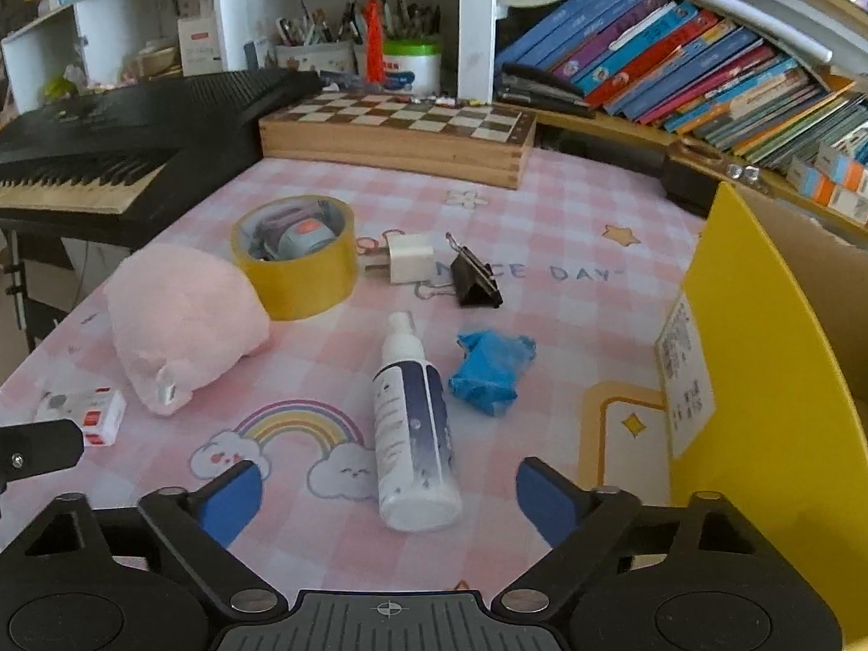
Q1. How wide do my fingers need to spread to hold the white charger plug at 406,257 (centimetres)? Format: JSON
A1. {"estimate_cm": 3.2}

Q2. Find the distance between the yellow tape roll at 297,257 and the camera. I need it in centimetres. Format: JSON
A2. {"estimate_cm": 27.0}

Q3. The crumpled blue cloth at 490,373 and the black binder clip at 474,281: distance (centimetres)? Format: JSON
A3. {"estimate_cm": 8.3}

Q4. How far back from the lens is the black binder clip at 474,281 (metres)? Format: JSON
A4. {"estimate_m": 0.280}

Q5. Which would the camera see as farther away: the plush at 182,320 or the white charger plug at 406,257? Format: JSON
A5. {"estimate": "white charger plug"}

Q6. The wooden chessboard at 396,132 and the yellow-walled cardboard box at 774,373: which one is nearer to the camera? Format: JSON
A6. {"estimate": "yellow-walled cardboard box"}

